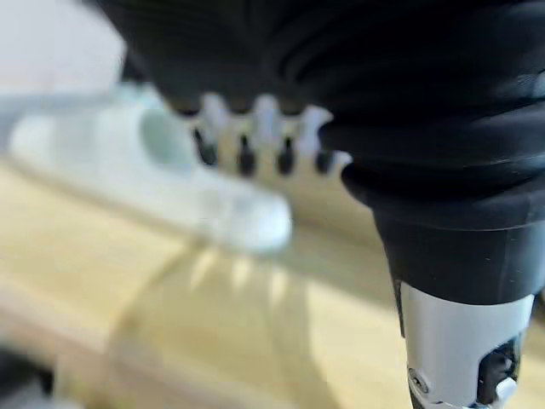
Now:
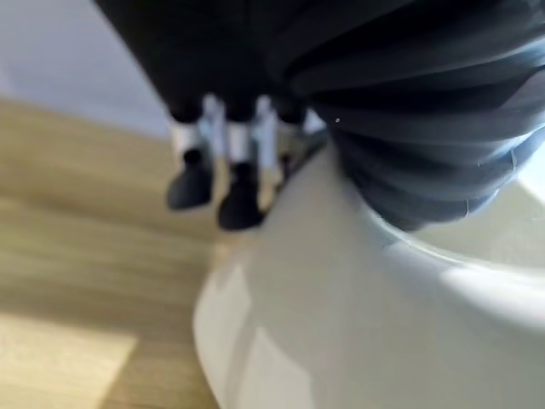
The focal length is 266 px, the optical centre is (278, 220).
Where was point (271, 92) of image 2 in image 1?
on the gripper
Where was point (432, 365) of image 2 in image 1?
out of view
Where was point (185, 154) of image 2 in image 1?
on the gripper
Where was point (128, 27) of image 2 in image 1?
on the gripper
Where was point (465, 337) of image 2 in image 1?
out of view
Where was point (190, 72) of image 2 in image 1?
on the gripper
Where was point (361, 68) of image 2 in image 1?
on the gripper
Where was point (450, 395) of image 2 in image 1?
out of view
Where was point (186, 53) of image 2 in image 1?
on the gripper
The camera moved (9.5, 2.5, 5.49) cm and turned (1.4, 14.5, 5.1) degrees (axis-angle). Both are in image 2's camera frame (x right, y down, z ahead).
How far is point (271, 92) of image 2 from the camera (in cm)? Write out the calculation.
Match in image 1: it moves with the camera, so can't triangulate
Estimated depth ~ 9.3 cm
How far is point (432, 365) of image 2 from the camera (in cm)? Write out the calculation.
Match in image 1: out of view, so can't triangulate
Estimated depth ~ 9.0 cm
